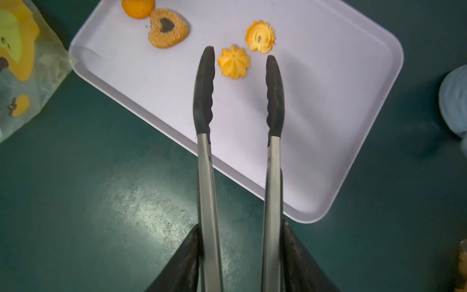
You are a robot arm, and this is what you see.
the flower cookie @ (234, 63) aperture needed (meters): 0.039
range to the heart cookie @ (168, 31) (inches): 9.0
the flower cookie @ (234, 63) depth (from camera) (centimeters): 22.1
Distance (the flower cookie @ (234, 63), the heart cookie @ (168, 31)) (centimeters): 10.3
